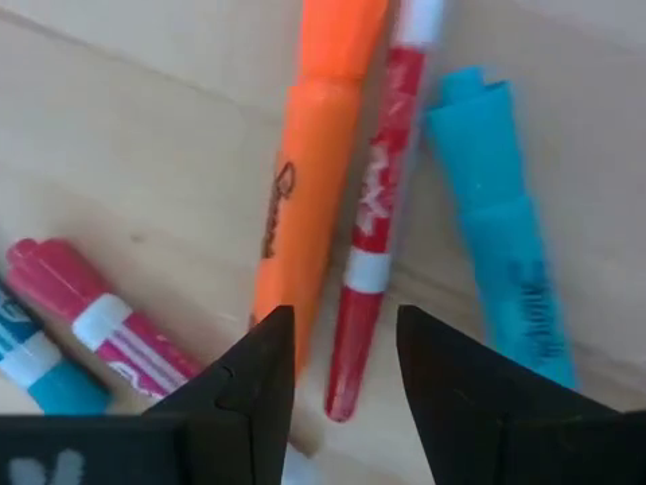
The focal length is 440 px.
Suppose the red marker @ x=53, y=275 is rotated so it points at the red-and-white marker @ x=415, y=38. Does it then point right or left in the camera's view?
right

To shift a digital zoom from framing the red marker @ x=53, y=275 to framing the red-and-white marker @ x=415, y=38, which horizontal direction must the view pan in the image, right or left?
right

